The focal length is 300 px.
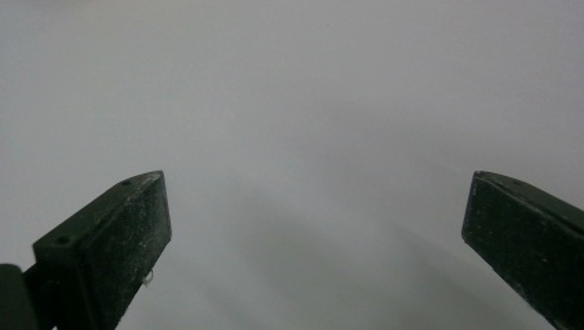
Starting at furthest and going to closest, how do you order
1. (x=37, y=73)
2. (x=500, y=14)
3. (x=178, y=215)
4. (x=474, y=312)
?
(x=37, y=73)
(x=500, y=14)
(x=178, y=215)
(x=474, y=312)

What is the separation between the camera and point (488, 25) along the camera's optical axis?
0.171m

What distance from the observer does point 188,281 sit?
0.121 meters

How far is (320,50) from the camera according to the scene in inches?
7.03

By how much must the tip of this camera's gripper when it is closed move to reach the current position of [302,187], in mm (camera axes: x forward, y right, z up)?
(21, -4, -4)

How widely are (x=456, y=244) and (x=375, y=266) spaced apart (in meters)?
0.033

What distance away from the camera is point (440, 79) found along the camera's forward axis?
0.155 metres

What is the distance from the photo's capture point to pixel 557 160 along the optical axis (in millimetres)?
125

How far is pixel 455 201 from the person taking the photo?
0.122 metres

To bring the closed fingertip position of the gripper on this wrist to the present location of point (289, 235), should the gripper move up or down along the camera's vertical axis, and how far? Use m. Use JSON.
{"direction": "down", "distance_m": 0.023}

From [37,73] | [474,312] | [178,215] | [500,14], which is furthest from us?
[37,73]

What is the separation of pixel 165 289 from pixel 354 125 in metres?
0.111

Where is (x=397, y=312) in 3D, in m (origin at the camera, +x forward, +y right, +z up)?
(0.105, 0.037, -0.052)

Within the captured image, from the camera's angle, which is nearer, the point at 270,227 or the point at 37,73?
the point at 270,227

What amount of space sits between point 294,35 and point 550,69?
0.138 m

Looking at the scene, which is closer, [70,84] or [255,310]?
[255,310]

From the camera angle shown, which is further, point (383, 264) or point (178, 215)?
point (178, 215)

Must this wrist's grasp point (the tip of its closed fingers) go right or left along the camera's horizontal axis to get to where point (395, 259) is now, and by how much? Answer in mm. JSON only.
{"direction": "right", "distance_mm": 31}

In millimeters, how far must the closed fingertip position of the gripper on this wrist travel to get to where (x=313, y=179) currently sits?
23

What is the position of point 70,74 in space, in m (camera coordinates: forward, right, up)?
(0.201, -0.149, 0.061)

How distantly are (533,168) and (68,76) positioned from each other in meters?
0.270

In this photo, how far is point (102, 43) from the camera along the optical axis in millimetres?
215

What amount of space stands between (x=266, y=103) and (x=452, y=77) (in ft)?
0.321

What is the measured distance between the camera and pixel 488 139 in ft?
0.439

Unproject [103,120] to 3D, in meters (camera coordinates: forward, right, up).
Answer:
(0.173, -0.109, 0.026)

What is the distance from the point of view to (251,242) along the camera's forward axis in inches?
4.88
